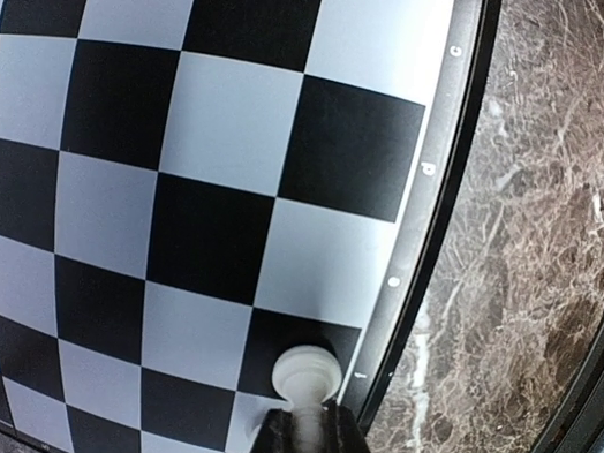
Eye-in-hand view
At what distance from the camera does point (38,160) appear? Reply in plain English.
I'd estimate 9.6 cm.

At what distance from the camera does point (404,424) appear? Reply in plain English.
I'd estimate 14.1 cm.

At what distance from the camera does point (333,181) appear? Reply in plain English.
I'd estimate 9.8 cm.

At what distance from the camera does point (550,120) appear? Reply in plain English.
I'd estimate 10.8 cm.

